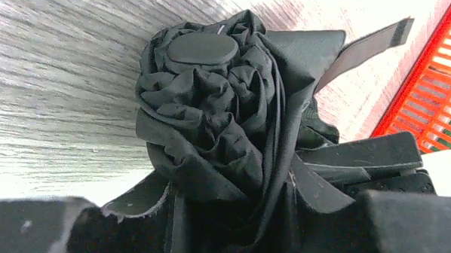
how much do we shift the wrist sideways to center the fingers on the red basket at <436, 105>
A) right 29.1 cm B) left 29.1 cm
A
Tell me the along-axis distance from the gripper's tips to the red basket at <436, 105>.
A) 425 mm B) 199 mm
B
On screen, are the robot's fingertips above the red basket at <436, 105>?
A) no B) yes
A
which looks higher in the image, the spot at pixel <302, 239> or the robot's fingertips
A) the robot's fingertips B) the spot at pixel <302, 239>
A
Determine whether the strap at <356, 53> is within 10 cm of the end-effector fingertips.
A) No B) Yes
A
